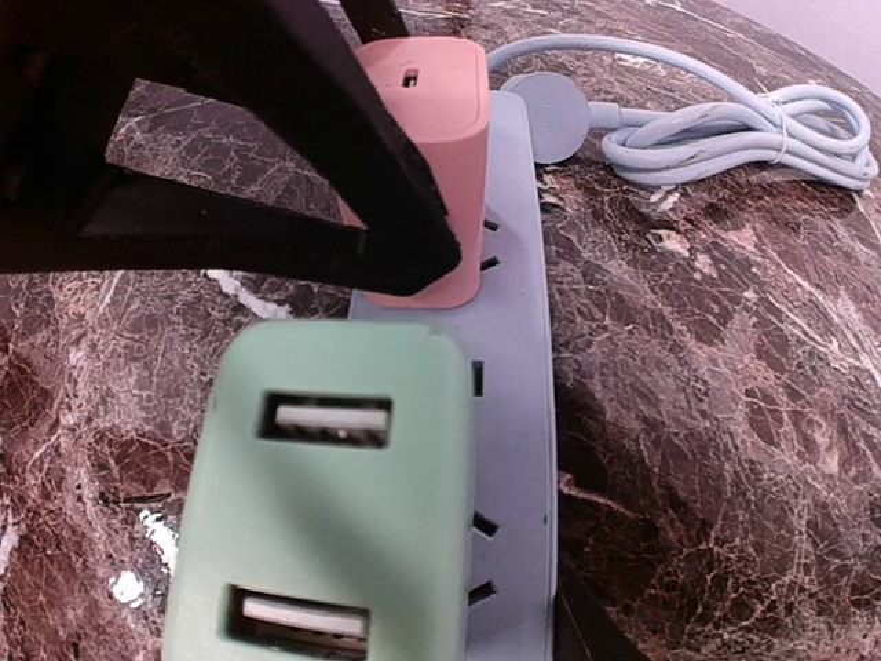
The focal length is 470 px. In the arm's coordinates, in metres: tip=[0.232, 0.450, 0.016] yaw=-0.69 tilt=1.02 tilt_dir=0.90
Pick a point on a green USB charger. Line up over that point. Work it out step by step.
Green USB charger: pixel (322, 496)
Going straight down, the gripper lands at: (429, 571)
Error right in the picture ≈ -0.006 m
Error up in the picture ≈ 0.000 m
Picture right, in the arm's axes = (cos(yaw), sin(yaw)) = (cos(-0.69), sin(-0.69)) = (0.771, -0.637)
Picture up, in the arm's axes = (-sin(yaw), cos(yaw)) = (0.637, 0.771)
Move = error right × picture right + error up × picture up = -0.006 × (0.771, -0.637) + 0.000 × (0.637, 0.771) = (-0.005, 0.004) m
Target = tip + move = (0.232, 0.450) + (-0.005, 0.004) = (0.227, 0.454) m
Distance to move = √((-0.005)² + 0.004²) = 0.006 m
Lined up already (within 0.02 m)? 0.006 < 0.02, so yes
